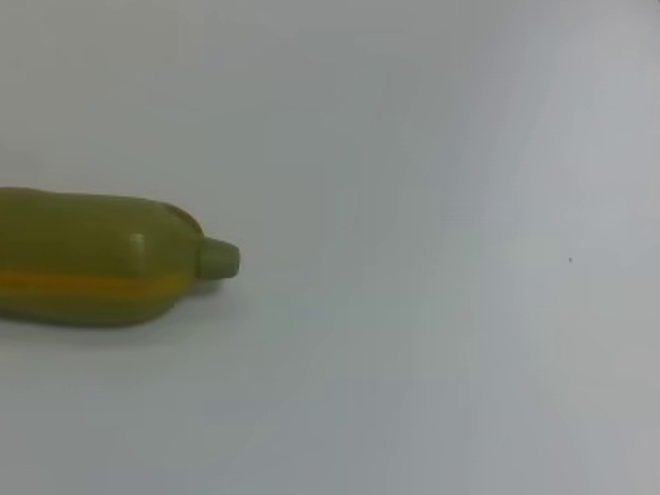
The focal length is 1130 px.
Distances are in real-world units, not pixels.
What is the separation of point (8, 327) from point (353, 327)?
0.441 ft

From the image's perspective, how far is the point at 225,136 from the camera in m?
0.509

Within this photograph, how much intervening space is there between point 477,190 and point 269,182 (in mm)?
92

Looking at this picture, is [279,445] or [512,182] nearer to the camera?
[279,445]

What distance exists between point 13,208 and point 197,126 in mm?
113

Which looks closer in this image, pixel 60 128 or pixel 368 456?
pixel 368 456

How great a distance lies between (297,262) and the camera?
1.537 feet

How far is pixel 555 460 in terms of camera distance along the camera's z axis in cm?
41.9

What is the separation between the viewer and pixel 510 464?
1.367 ft

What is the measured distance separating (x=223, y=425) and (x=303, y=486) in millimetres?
38

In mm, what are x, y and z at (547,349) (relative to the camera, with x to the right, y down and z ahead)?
(87, 41, 450)

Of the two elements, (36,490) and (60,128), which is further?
(60,128)

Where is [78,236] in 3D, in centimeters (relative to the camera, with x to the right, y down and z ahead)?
(-9.3, -0.4, 41.9)

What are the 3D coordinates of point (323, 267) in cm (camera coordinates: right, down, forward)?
(-0.3, 0.8, 46.7)

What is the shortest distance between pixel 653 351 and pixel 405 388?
103 mm

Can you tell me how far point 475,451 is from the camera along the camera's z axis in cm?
41.9

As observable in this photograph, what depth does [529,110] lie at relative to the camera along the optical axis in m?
0.533

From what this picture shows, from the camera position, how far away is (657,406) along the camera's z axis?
437 mm

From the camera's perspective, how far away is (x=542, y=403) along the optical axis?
43.4 cm

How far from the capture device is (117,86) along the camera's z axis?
0.524 meters

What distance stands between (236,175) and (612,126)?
17.8 centimetres
